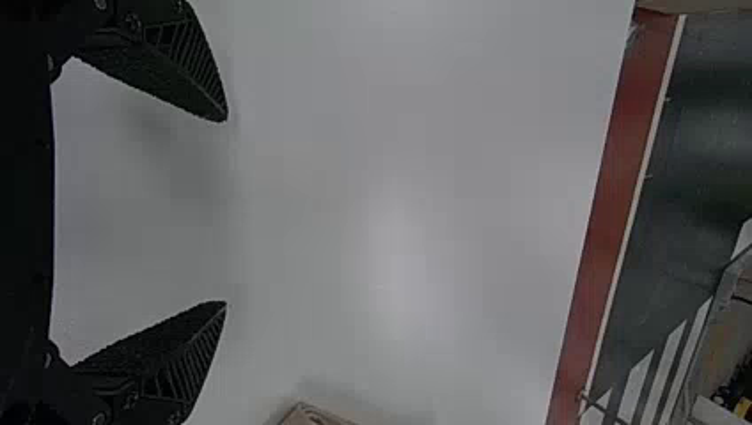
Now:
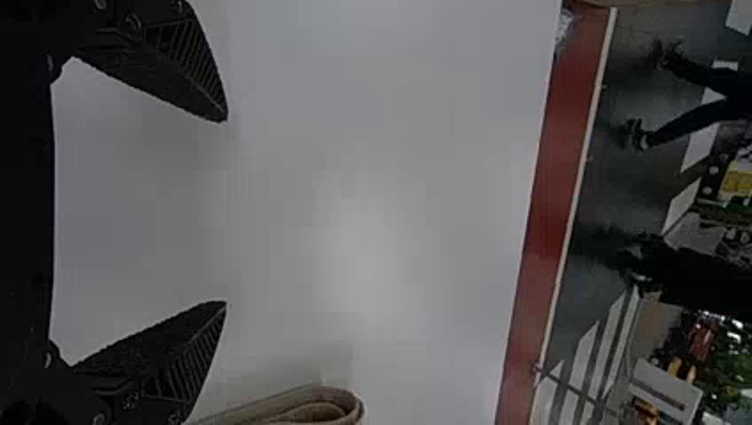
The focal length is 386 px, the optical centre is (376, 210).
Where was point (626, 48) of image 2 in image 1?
[695, 58]
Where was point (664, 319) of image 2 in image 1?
[729, 354]
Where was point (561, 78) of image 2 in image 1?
[620, 91]
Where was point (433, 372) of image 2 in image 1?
[478, 403]
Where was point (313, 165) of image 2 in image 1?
[366, 186]
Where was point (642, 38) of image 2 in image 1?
[714, 47]
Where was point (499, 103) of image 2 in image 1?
[562, 122]
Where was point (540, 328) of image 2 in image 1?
[586, 354]
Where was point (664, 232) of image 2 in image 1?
[734, 257]
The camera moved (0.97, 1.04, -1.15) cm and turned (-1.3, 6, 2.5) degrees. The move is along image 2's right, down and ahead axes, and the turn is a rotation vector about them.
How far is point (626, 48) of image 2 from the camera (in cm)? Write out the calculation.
Match in image 1: (695, 58)
Lens distortion: small
Corrected for the turn = (695, 58) rotated by (1.3, -6, -2.5) degrees = (628, 47)
Parallax in x = 628 - 626 = 2 px, too small to triangulate
Depth ≈ 280.1 cm
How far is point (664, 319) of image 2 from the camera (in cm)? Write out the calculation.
Match in image 1: (729, 354)
Lens distortion: small
Corrected for the turn = (729, 354) rotated by (1.3, -6, -2.5) degrees = (664, 319)
Parallax in x = 664 - 664 = 0 px, too small to triangulate
Depth ≈ 754.4 cm
